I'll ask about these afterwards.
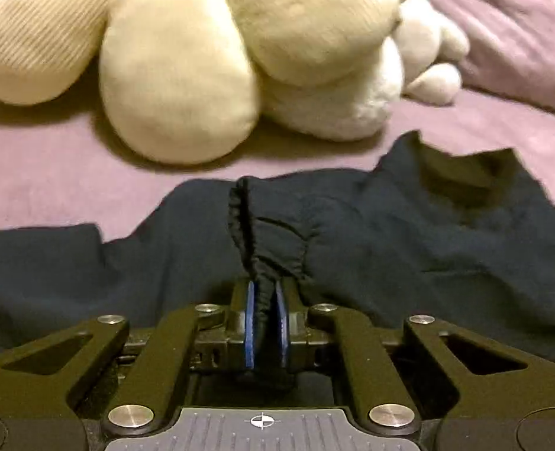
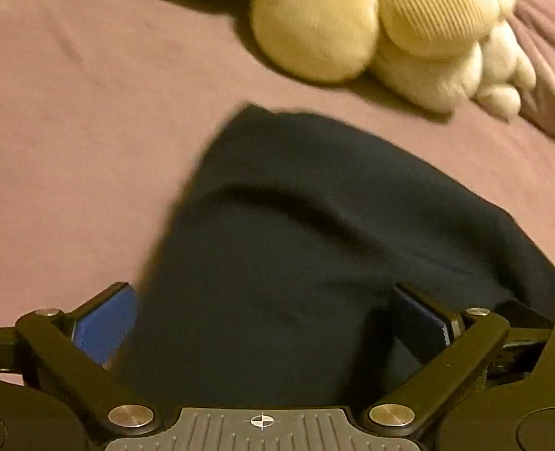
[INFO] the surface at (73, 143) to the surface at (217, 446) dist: 290 mm
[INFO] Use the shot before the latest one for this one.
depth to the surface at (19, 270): 222 mm
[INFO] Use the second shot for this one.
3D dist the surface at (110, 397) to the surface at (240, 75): 413 mm
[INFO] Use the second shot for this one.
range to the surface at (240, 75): 438 mm
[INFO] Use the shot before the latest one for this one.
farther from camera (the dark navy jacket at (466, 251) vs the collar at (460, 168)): the collar
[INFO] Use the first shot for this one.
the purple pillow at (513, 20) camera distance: 574 mm
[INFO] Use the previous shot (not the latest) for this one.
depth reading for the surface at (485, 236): 295 mm
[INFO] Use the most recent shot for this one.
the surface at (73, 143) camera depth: 295 mm
